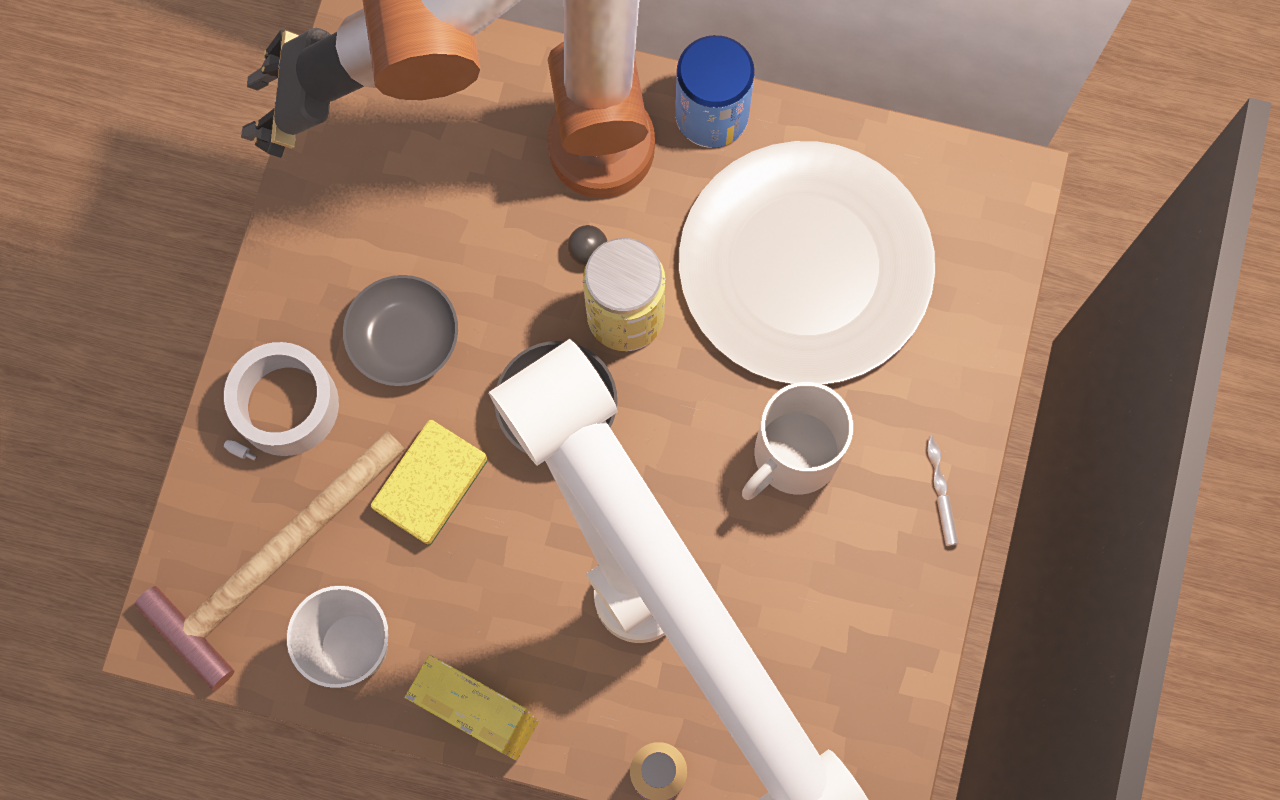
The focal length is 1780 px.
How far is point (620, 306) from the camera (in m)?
1.602
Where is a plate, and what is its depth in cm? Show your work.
Location: (807, 262)
Opposite edges: (679, 262), (934, 262)
Apparent span = 934 - 679 = 255 px
Physical span ≈ 24.9 cm
Depth = focal length * physical span / apparent span = 1780 * 24.9 / 255 = 173.8 cm
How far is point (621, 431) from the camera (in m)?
1.712
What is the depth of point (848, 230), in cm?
175.4
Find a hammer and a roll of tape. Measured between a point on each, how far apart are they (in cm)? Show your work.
Hammer: at (258, 568), depth ≈ 165.7 cm
Roll of tape: at (264, 365), depth ≈ 170.4 cm
Difference across the image ≈ 19.0 cm
Depth difference = 170.4 - 165.7 = 4.7 cm
Straight-line distance = sqrt(difference across the image^2 + depth difference^2) = sqrt(19.0^2 + 4.7^2) = 19.6 cm
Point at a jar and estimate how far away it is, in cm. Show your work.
Location: (624, 294)
Opposite edges: (584, 294), (664, 294)
Apparent span = 664 - 584 = 80 px
Physical span ≈ 7.3 cm
Depth = focal length * physical span / apparent span = 1780 * 7.3 / 80 = 162.4 cm
